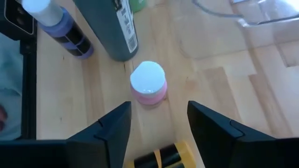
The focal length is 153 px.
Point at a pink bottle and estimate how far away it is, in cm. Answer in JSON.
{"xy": [148, 81], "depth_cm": 11.4}
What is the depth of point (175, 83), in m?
0.215
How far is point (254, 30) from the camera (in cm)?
23.1
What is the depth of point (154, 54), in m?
0.228
